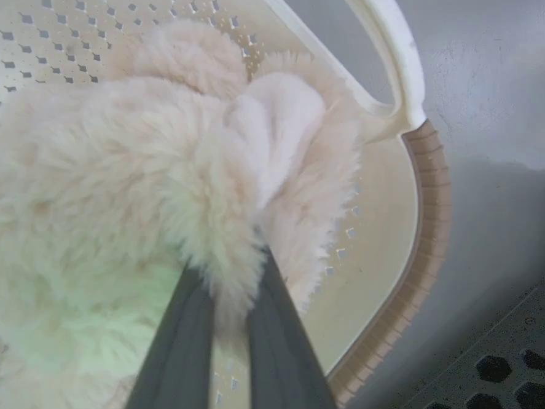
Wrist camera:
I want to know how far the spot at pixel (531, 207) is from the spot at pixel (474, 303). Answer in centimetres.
12.6 centimetres.
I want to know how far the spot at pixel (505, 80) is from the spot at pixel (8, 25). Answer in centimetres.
43.1 centimetres.
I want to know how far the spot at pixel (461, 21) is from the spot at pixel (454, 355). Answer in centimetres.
35.1 centimetres.
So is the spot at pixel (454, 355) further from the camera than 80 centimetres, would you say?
No.
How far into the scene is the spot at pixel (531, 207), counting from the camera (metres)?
0.361 metres.
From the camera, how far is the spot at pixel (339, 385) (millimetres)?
136 millimetres.
